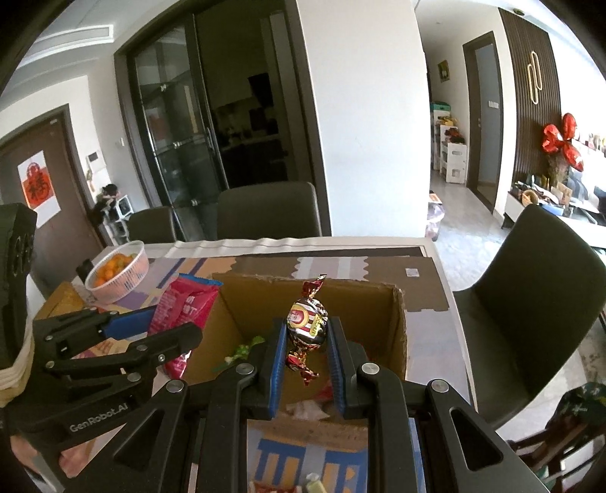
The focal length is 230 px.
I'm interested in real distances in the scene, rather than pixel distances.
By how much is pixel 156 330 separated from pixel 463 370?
0.380 metres

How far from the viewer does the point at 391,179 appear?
1177mm

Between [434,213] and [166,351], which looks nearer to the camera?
[166,351]

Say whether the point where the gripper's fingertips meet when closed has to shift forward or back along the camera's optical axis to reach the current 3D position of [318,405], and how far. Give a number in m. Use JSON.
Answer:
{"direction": "forward", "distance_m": 0.127}

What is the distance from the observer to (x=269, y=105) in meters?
2.866

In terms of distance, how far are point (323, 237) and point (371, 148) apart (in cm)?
77.8

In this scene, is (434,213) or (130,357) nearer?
(130,357)

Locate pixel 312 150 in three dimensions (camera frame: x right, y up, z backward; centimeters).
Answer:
(3.4, 60.2, -117.5)

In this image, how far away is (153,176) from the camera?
160.2 centimetres

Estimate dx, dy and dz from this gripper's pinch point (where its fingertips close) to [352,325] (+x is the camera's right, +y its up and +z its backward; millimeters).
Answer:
(55, -41, -143)

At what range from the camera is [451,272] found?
4.691ft

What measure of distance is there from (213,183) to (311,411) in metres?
1.698

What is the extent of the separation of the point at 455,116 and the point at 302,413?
3.963m

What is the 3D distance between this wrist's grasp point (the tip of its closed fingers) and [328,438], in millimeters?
117

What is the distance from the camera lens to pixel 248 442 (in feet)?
0.763

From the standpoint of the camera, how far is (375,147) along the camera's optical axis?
3.579ft

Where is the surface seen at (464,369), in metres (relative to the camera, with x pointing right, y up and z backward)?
(0.234, -0.160, -0.261)

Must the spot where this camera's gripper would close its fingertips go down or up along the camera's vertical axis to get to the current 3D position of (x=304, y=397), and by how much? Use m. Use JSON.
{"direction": "down", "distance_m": 0.146}

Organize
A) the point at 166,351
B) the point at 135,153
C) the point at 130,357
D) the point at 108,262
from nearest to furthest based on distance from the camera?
1. the point at 130,357
2. the point at 166,351
3. the point at 108,262
4. the point at 135,153

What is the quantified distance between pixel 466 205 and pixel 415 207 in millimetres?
1619

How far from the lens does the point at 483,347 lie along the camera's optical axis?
1.582 ft

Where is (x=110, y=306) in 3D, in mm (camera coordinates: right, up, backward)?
(-576, -134, -496)

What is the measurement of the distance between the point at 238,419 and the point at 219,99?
4059mm

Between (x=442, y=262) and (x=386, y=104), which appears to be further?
(x=442, y=262)

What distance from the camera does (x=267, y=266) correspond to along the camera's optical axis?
55.0 cm

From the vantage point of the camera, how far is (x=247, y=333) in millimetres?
351

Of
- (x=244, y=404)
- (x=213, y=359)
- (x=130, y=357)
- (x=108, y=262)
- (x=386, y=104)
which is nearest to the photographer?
(x=244, y=404)
